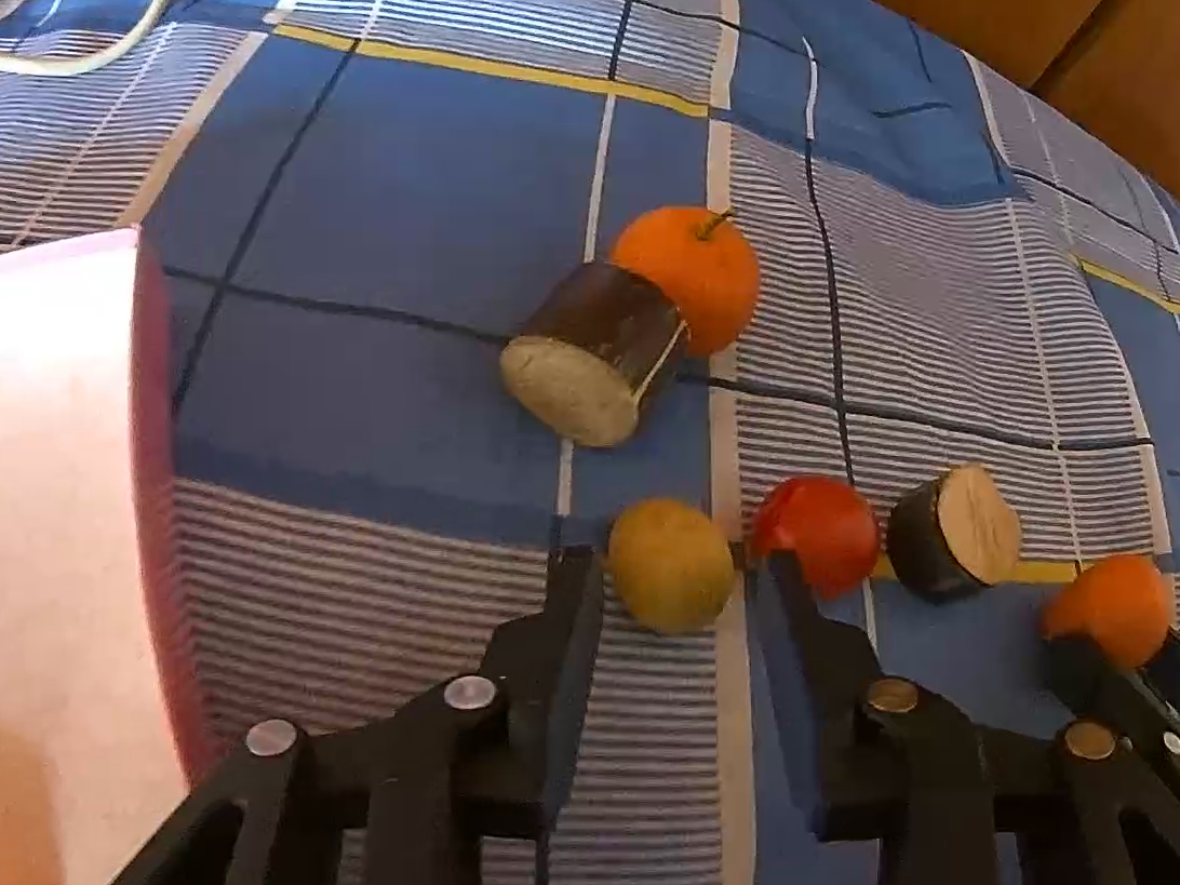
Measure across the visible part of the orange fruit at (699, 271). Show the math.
Real size ≈ 3.7 cm
Edges: (647, 212), (746, 324)
Apparent size = √((746 - 647)² + (324 - 212)²) = 149 px
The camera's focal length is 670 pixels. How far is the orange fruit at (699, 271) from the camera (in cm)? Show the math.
Depth = focal length × real size / apparent size = 670 × 3.7 / 149 = 16.6 cm
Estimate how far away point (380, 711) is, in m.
0.110
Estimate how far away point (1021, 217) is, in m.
0.245
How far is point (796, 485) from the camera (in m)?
0.148
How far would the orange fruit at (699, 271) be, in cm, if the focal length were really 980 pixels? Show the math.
Depth = focal length × real size / apparent size = 980 × 3.7 / 149 = 24.3 cm
